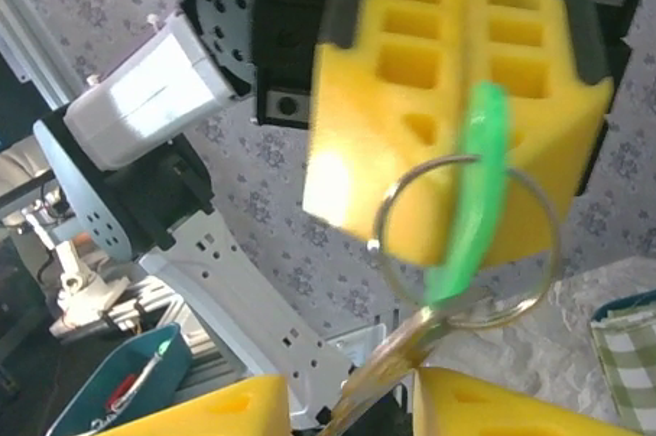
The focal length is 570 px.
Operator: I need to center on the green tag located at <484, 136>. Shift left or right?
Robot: right
